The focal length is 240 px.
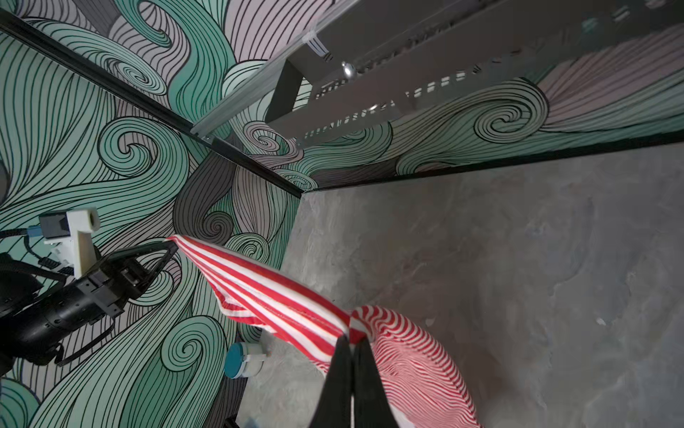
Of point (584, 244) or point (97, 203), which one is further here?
point (97, 203)

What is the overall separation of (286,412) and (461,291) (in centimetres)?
52.5

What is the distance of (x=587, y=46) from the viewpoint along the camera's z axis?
0.162m

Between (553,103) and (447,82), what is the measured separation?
0.308 metres

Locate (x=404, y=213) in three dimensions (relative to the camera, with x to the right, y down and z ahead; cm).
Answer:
(13.5, 0.7, 60.2)

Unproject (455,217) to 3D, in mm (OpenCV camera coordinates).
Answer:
(226, 14, 516)

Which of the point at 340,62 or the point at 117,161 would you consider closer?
the point at 340,62

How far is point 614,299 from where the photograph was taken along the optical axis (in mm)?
334

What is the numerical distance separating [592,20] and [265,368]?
88.2 cm

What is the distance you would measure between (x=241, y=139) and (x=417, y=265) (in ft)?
1.989

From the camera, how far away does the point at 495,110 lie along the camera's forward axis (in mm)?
430

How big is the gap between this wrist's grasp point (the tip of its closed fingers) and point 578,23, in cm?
22.0

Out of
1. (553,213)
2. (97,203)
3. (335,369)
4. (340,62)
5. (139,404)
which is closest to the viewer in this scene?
(335,369)

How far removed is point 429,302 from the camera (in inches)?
19.26

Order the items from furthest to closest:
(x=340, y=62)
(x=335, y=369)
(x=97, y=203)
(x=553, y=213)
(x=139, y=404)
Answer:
(x=139, y=404)
(x=97, y=203)
(x=553, y=213)
(x=340, y=62)
(x=335, y=369)

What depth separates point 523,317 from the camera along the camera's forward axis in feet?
1.271

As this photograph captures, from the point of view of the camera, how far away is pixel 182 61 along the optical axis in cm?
48.4

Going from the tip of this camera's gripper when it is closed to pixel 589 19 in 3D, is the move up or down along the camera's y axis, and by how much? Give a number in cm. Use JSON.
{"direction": "up", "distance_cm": 16.0}

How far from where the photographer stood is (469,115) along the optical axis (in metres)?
0.456

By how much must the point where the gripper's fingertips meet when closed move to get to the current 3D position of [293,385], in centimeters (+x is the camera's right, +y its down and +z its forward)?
(-15.0, 37.9, 53.4)

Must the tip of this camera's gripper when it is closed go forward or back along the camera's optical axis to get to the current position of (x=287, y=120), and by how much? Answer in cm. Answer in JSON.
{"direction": "forward", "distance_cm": 21.3}

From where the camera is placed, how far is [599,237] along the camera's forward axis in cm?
36.6

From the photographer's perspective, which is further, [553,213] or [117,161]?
[117,161]

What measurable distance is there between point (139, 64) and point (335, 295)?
0.666 m

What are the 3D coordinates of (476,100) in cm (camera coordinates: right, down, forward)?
(22.1, -18.1, 42.2)

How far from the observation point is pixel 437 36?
17.8 centimetres

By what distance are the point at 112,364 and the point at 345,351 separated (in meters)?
0.799
